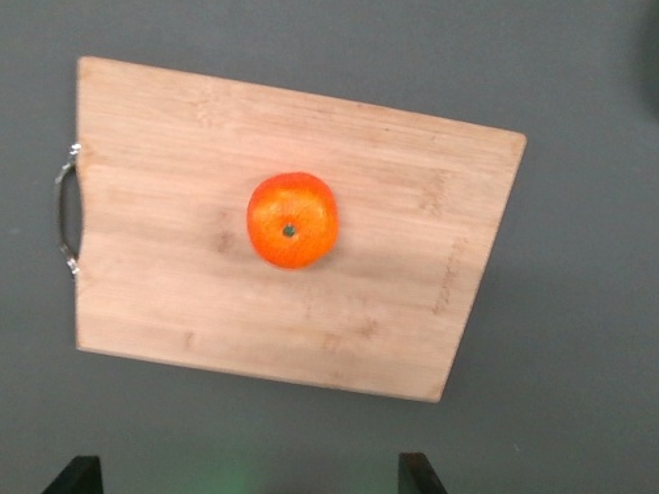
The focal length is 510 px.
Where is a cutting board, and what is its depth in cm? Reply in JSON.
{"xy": [173, 286], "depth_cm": 42.3}
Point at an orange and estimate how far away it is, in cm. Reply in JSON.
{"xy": [294, 214], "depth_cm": 34.2}
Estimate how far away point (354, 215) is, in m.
0.397
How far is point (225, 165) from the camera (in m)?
0.384
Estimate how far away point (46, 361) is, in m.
0.468
